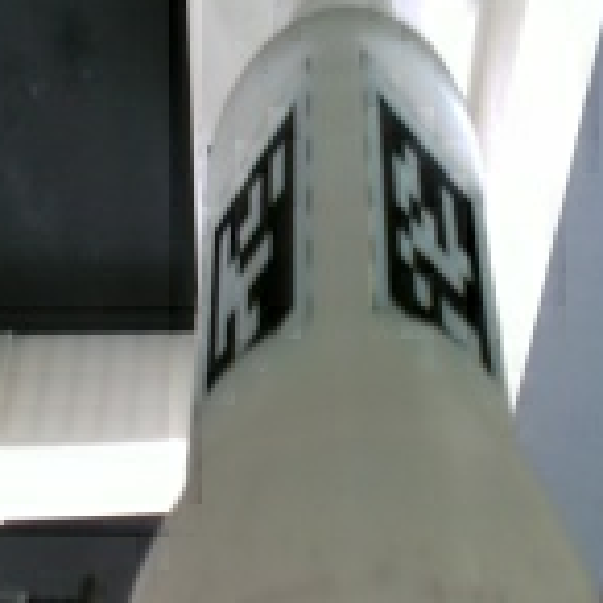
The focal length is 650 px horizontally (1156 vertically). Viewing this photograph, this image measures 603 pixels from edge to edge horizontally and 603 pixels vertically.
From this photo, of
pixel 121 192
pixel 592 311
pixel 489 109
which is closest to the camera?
pixel 489 109

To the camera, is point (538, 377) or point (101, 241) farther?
point (538, 377)

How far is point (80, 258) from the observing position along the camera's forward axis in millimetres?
218

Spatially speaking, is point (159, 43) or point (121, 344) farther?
point (121, 344)

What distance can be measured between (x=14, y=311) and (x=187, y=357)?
0.194 ft

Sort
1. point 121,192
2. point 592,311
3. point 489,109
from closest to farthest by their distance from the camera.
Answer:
point 489,109 → point 121,192 → point 592,311

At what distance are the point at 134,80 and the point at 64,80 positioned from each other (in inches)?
0.80

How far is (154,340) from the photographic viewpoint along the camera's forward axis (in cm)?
23.0

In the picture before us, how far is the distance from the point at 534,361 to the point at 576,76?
96 millimetres

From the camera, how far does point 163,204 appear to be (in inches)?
8.37

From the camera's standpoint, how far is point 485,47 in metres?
0.183

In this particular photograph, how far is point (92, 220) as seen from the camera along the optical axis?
8.38 inches

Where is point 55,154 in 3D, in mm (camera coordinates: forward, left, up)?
(203, 76, 25)

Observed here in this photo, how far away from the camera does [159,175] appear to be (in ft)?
0.684

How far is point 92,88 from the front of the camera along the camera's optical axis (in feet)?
0.641

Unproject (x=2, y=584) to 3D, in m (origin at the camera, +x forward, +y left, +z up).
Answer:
(0.279, 0.127, -0.067)

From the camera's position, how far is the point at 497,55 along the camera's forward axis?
0.179 meters

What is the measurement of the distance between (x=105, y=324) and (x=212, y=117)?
0.069 metres

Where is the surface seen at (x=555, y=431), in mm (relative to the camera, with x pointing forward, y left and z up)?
(269, -105, -30)

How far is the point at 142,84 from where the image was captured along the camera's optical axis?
0.196 meters

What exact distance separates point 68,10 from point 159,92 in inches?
1.10

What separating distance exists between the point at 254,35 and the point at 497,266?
81 mm
